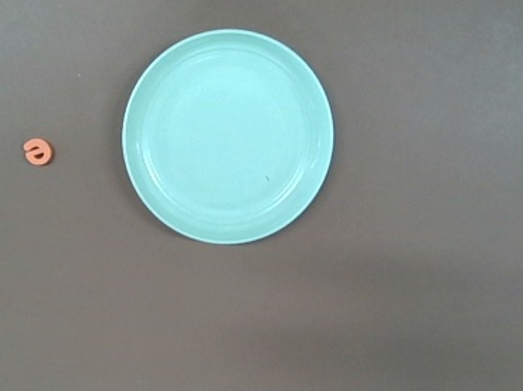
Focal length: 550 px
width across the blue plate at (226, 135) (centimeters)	19.7
